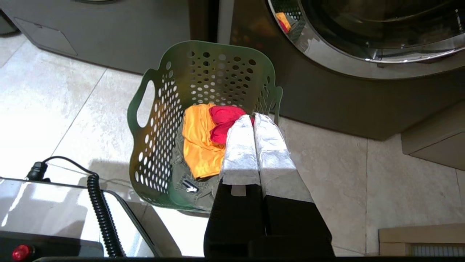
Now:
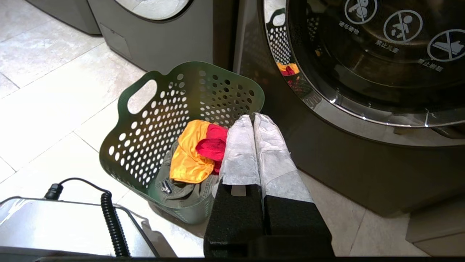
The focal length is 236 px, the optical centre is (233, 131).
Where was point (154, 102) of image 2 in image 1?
[155, 104]
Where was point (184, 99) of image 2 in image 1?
[174, 88]
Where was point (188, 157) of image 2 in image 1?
[202, 148]
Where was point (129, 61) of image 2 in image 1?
[73, 58]
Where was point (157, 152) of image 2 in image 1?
[166, 154]
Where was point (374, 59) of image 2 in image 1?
out of view
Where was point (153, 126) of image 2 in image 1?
[159, 130]
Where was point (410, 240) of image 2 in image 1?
[407, 153]
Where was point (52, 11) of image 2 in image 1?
out of view
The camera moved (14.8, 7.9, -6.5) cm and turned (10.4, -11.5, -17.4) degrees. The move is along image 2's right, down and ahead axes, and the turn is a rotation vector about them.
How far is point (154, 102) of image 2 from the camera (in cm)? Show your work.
Same point in image 1: (155, 104)
Lens distortion: small
With the camera's turn undone = (155, 104) rotated by (-10.4, 11.5, 17.4) degrees = (209, 133)
Disparity in x = 209 - 154 = 55 px
Pixels from centre = 209 - 233 = -24 px
Depth = (focal length · move right - pixels from centre · move ahead) / disparity = (236 · 14.8 - (-24) · (-6.5)) / 55 = (3492.8 - 156) / 55 = 3336.8 / 55 = 60.7 cm
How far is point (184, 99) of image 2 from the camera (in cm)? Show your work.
Same point in image 1: (174, 88)
Lens distortion: small
With the camera's turn undone = (174, 88) rotated by (-10.4, 11.5, 17.4) degrees = (231, 123)
Disparity in x = 231 - 184 = 47 px
Pixels from centre = 231 - 233 = -2 px
Depth = (focal length · move right - pixels from centre · move ahead) / disparity = (236 · 14.8 - (-2) · (-6.5)) / 47 = (3492.8 - 13) / 47 = 3479.8 / 47 = 74.0 cm
